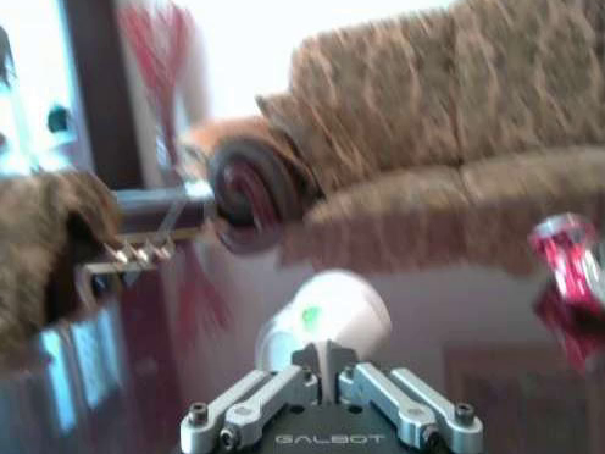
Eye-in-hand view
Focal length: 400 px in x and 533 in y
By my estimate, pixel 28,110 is 2.31 m from the camera.
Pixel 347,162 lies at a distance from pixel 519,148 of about 0.69 m.
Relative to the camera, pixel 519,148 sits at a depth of 1.55 m.
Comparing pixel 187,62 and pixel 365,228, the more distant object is pixel 187,62.
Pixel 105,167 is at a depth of 2.29 m.
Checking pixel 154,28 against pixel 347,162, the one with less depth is pixel 347,162.
